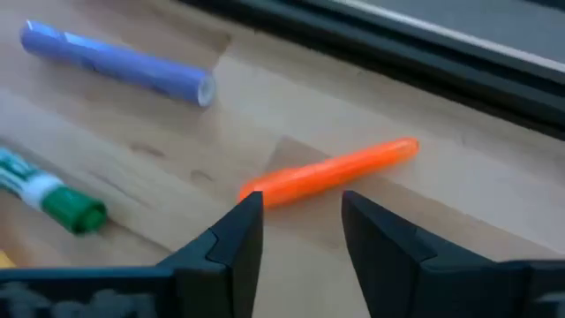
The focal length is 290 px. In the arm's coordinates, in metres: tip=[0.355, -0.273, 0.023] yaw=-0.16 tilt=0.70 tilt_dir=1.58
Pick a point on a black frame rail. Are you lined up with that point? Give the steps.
Black frame rail: pixel (425, 53)
Where the gripper would land if it went straight down: (311, 216)
Offset right in the image ≈ 0.062 m
Offset up in the image ≈ 0.082 m
Image right, in the arm's axes = (cos(yaw), sin(yaw)) = (cos(-0.16), sin(-0.16)) = (0.987, -0.159)
Image up, in the arm's axes = (-sin(yaw), cos(yaw)) = (0.159, 0.987)
Move = offset right × image right + offset up × image up = 0.062 × (0.987, -0.159) + 0.082 × (0.159, 0.987) = (0.074, 0.071) m
Goal = tip + move = (0.355, -0.273) + (0.074, 0.071) = (0.429, -0.202) m
Length of the move = √(0.074² + 0.071²) = 0.103 m
Lined up (within 0.02 m)? 0.103 ≥ 0.02, so no
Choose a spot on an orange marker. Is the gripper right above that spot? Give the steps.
Orange marker: pixel (331, 172)
Where the gripper would land if it went straight down: (311, 216)
Offset right in the image ≈ 0.010 m
Offset up in the image ≈ 0.020 m
Image right, in the arm's axes = (cos(yaw), sin(yaw)) = (cos(-0.16), sin(-0.16)) = (0.987, -0.159)
Image up, in the arm's axes = (-sin(yaw), cos(yaw)) = (0.159, 0.987)
Move = offset right × image right + offset up × image up = 0.010 × (0.987, -0.159) + 0.020 × (0.159, 0.987) = (0.013, 0.018) m
Goal = tip + move = (0.355, -0.273) + (0.013, 0.018) = (0.368, -0.255) m
Length of the move = √(0.013² + 0.018²) = 0.022 m
Lined up (within 0.02 m)? 0.022 ≥ 0.02, so no
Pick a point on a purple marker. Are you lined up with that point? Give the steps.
Purple marker: pixel (119, 64)
Where the gripper would land if it went straight down: (311, 216)
Offset right in the image ≈ -0.100 m
Offset up in the image ≈ 0.079 m
Image right, in the arm's axes = (cos(yaw), sin(yaw)) = (cos(-0.16), sin(-0.16)) = (0.987, -0.159)
Image up, in the arm's axes = (-sin(yaw), cos(yaw)) = (0.159, 0.987)
Move = offset right × image right + offset up × image up = -0.100 × (0.987, -0.159) + 0.079 × (0.159, 0.987) = (-0.086, 0.094) m
Goal = tip + move = (0.355, -0.273) + (-0.086, 0.094) = (0.269, -0.179) m
Length of the move = √((-0.086)² + 0.094²) = 0.127 m
Lined up (within 0.02 m)? 0.127 ≥ 0.02, so no
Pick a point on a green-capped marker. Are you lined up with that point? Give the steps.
Green-capped marker: pixel (53, 196)
Where the gripper would land if it went straight down: (311, 216)
Offset right in the image ≈ -0.124 m
Offset up in the image ≈ 0.008 m
Image right, in the arm's axes = (cos(yaw), sin(yaw)) = (cos(-0.16), sin(-0.16)) = (0.987, -0.159)
Image up, in the arm's axes = (-sin(yaw), cos(yaw)) = (0.159, 0.987)
Move = offset right × image right + offset up × image up = -0.124 × (0.987, -0.159) + 0.008 × (0.159, 0.987) = (-0.121, 0.028) m
Goal = tip + move = (0.355, -0.273) + (-0.121, 0.028) = (0.234, -0.245) m
Length of the move = √((-0.121)² + 0.028²) = 0.124 m
Lined up (within 0.02 m)? 0.124 ≥ 0.02, so no
